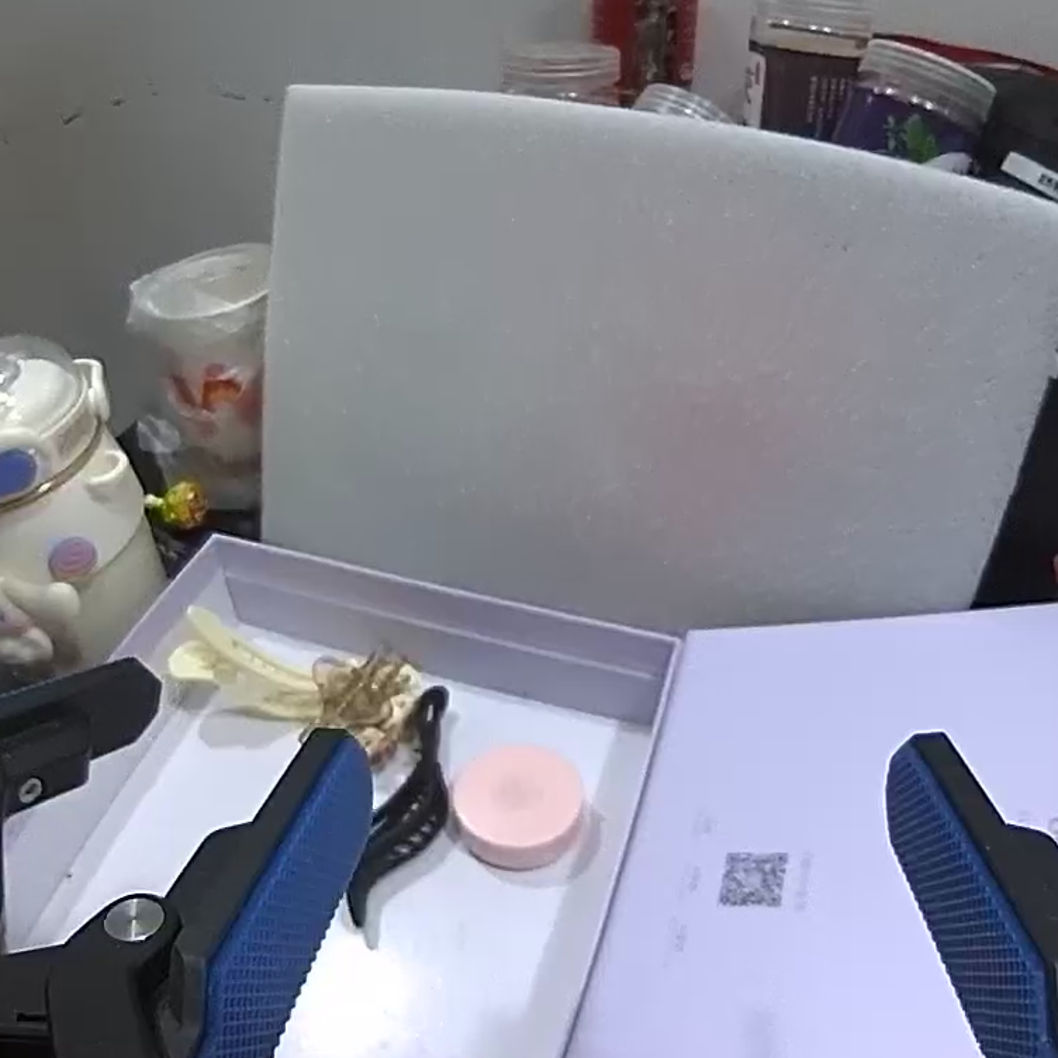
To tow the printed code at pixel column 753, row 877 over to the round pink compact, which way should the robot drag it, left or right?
left
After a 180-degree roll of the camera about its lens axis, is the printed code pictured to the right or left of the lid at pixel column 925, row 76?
right
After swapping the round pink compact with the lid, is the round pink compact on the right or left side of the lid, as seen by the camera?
right
